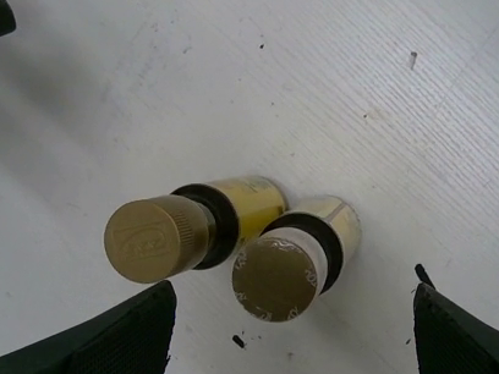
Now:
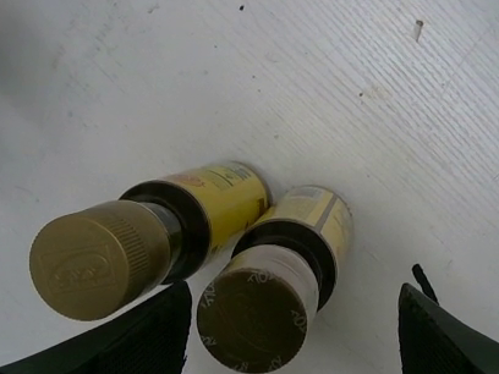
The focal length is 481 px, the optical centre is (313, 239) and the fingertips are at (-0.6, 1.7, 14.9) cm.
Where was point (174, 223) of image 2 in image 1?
[211, 217]
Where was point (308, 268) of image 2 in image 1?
[320, 247]
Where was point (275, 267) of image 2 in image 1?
[294, 238]
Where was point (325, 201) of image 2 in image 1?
[336, 203]
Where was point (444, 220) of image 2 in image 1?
[442, 224]
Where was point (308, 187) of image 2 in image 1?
[321, 196]
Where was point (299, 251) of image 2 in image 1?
[313, 235]
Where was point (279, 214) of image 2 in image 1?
[295, 211]
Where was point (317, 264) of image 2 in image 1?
[327, 250]
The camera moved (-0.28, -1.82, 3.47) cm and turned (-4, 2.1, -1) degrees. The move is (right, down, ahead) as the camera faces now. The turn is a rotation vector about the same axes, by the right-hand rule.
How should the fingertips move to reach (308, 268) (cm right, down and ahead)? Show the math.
Match in image 1: (320, 247)
Lens distortion: small
Corrected for the turn = (320, 247) rotated by (4, -2.1, 1) degrees = (303, 213)
Shift in y = 213 - 268 = -55 px
Pixels from centre = 213 - 239 = -26 px
Depth = (focal length * move down - pixels from centre * move ahead) / shift = (481 * (-1.82) - (-26) * 3.47) / (-55) = (-875.42 - (-90.22)) / (-55) = -785.2 / (-55) = 14.3 cm
Right of the camera = (x - centre x) * depth / focal length = (308 - 313) * 14.3 / 481 = -0.1 cm
Down from the camera = (y - centre y) * depth / focal length = (268 - 239) * 14.3 / 481 = 0.9 cm
From the fingertips = (right, down, depth) - fingertips = (-0.1, 0.9, 14.3) - (-0.6, 1.7, 14.9) = (0.5, -0.8, -0.6) cm
Between the fingers? maybe
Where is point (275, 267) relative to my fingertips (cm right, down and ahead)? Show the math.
Match in image 1: (294, 238)
Lens distortion: small
Corrected for the turn = (294, 238) rotated by (4, -2.1, 1) degrees = (277, 204)
Shift in y = 204 - 267 = -63 px
Pixels from centre = 204 - 239 = -35 px
Depth = (focal length * move down - pixels from centre * move ahead) / shift = (481 * (-1.82) - (-35) * 3.47) / (-63) = (-875.42 - (-121.45)) / (-63) = -753.97 / (-63) = 12.0 cm
Right of the camera = (x - centre x) * depth / focal length = (275 - 313) * 12.0 / 481 = -0.9 cm
Down from the camera = (y - centre y) * depth / focal length = (267 - 239) * 12.0 / 481 = 0.7 cm
From the fingertips = (right, down, depth) - fingertips = (-0.9, 0.7, 12.0) - (-0.6, 1.7, 14.9) = (-0.3, -1.0, -2.9) cm
Between the fingers? no
